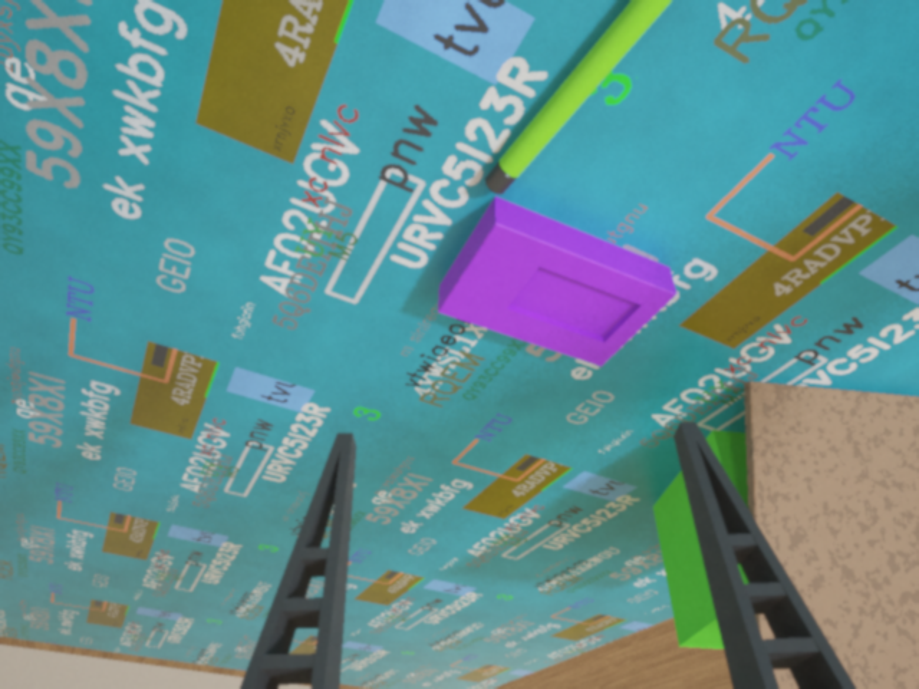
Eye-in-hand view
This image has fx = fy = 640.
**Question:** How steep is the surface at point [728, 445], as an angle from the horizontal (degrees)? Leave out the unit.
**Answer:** 90

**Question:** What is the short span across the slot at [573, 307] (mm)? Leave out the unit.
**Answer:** 27

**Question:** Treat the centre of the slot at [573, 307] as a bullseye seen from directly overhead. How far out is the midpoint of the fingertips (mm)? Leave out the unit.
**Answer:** 97

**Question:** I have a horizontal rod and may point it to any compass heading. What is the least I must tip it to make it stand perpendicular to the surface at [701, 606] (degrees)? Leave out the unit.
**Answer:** 0

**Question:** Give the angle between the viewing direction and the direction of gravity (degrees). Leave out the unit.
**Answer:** 50

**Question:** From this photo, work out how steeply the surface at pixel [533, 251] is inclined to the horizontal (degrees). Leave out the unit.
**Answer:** 0

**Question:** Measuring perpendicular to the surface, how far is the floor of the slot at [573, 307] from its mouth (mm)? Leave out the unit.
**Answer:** 3

